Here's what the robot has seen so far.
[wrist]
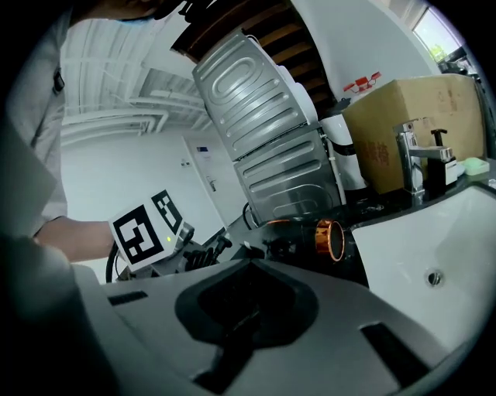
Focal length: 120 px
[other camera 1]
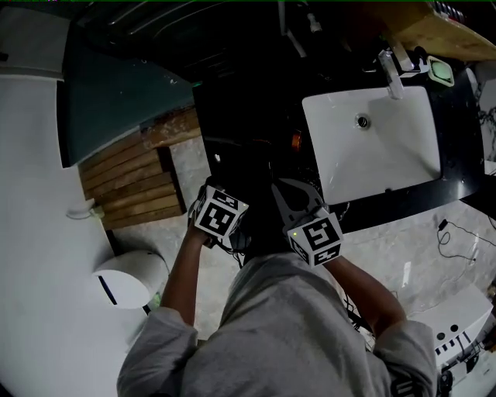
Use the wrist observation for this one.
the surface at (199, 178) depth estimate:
7 ft
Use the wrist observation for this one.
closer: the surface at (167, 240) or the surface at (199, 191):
The surface at (167, 240)
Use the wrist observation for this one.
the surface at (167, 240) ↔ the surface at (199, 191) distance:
7 ft
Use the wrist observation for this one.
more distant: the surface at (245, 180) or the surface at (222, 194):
The surface at (222, 194)
